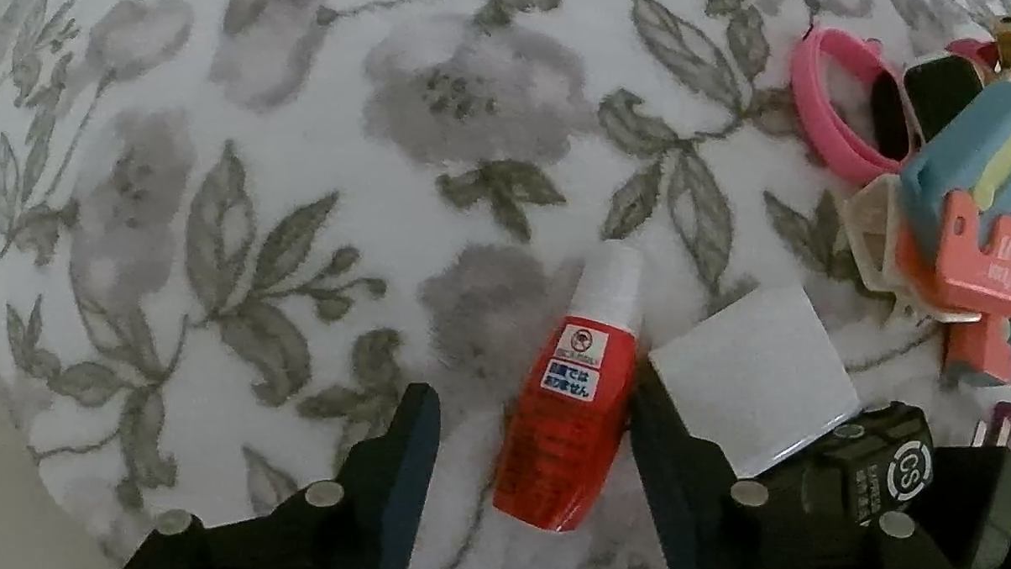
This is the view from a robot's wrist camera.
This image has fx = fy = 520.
The small red bottle at pixel (564, 428) measures 24 mm across.
Of the white card-like box at pixel (756, 373) and the flower-printed bed cover at pixel (281, 108), the shallower in depth is the white card-like box.
